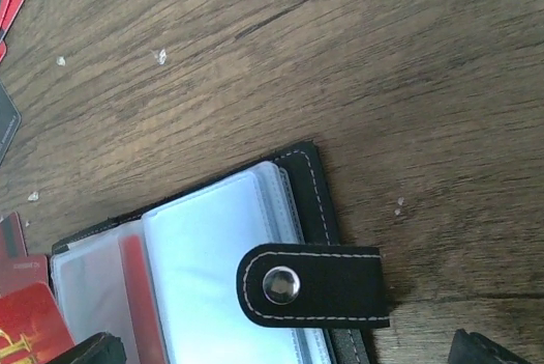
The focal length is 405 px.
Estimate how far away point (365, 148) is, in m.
0.13
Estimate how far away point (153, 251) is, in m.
0.16
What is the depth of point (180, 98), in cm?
16.7
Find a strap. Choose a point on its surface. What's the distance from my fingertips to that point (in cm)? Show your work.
Where the fingertips would meet: pixel (286, 357), depth ≈ 9.5 cm
Strap: pixel (350, 292), depth ≈ 10.8 cm
Forward = object depth − fingertip depth = 10.8 − 9.5 = 1.3 cm
Right of the fingertips ≈ 1.7 cm
Down from the fingertips ≈ -1.3 cm
Total distance = √(forward² + right² + down²) = √(1.3² + 1.7² + (-1.3)²) = 2.5 cm
